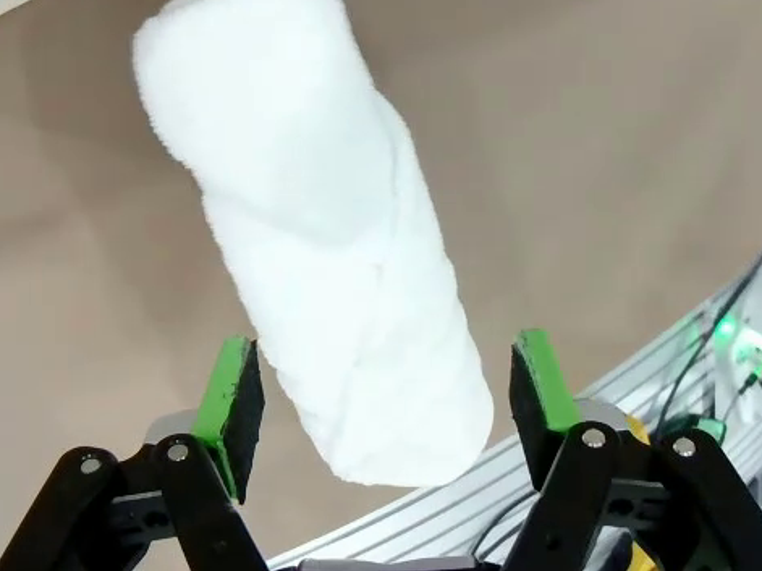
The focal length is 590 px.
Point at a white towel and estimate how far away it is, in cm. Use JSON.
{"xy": [322, 238], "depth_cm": 19.5}
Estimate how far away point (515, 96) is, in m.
0.295
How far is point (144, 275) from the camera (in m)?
0.244
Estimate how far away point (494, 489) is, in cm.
52.6
